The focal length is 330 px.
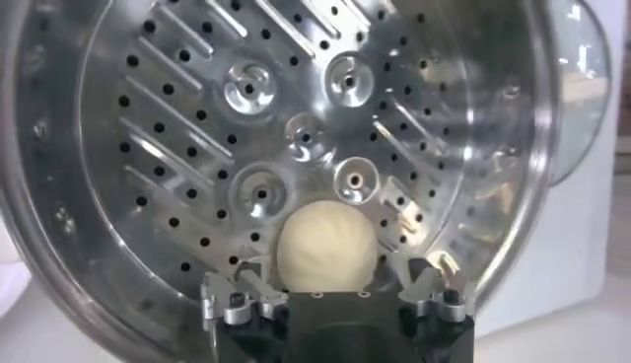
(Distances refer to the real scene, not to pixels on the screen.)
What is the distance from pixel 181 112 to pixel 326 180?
11.9 cm

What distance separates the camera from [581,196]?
0.548 m

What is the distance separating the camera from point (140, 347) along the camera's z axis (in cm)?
19.1

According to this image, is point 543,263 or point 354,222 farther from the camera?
point 543,263

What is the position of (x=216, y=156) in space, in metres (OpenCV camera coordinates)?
(-0.075, -0.023, 0.241)

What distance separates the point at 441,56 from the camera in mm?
266

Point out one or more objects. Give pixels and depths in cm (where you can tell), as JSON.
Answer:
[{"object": "perforated floor", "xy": [246, 128], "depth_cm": 24.4}, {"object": "bun", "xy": [327, 247]}]

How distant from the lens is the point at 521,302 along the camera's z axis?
0.542 metres

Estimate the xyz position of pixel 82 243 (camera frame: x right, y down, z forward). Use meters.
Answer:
(-0.142, 0.033, 0.193)

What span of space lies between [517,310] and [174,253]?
0.557 m

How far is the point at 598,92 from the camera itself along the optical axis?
51.4 cm

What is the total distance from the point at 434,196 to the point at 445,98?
8.2 centimetres

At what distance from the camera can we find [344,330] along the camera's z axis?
138mm

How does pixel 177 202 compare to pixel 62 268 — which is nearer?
pixel 62 268

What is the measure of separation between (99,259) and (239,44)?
16.4 centimetres

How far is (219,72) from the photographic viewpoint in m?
0.217

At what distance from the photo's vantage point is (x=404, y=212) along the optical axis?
10.69 inches

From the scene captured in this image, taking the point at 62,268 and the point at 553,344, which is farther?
the point at 553,344
